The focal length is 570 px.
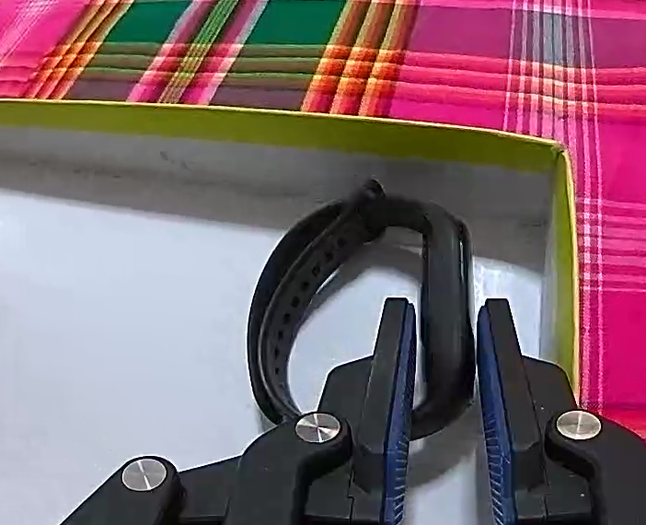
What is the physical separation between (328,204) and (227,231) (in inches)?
1.44

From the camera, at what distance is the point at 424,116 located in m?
0.179

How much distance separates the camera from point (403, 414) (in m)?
0.088

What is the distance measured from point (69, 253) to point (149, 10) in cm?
13.2

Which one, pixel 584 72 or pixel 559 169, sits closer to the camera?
pixel 559 169

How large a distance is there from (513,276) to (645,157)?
0.207ft

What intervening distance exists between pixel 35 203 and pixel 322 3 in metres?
0.141

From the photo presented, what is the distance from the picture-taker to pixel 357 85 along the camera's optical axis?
19.2cm

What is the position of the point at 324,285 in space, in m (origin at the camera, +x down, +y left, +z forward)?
(0.006, 0.000, 0.155)

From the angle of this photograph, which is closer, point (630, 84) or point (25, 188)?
point (630, 84)

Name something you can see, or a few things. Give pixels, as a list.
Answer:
- black band (344, 285)

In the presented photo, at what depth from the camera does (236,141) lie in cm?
15.7

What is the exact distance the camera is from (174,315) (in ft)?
0.519

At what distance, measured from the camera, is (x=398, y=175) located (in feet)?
0.483

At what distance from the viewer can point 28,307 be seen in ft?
0.552

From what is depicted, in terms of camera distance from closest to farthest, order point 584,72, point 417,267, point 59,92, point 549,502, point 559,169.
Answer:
point 549,502 < point 559,169 < point 417,267 < point 584,72 < point 59,92

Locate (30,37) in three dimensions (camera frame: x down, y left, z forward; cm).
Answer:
(-10.8, 16.0, 25.4)

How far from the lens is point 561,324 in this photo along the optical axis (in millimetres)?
113
